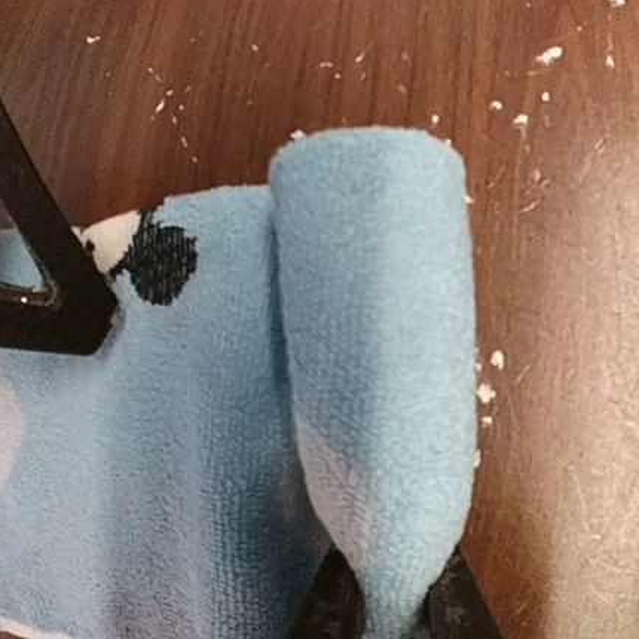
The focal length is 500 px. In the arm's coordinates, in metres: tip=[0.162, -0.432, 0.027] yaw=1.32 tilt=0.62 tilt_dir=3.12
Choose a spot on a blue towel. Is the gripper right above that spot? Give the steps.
Blue towel: pixel (269, 409)
Spot straight below the gripper: (406, 535)
Error right in the image ~ -0.024 m
Error up in the image ~ 0.031 m
Image right, in the arm's axes = (cos(yaw), sin(yaw)) = (cos(1.32), sin(1.32)) = (0.248, 0.969)
Image up, in the arm's axes = (-sin(yaw), cos(yaw)) = (-0.969, 0.248)
Move = error right * image right + error up * image up = -0.024 * (0.248, 0.969) + 0.031 * (-0.969, 0.248) = (-0.036, -0.016) m
Goal = tip + move = (0.162, -0.432) + (-0.036, -0.016) = (0.126, -0.448) m
Length of the move = sqrt((-0.036)**2 + (-0.016)**2) = 0.039 m
Lined up (within 0.02 m)? 0.039 >= 0.02, so no
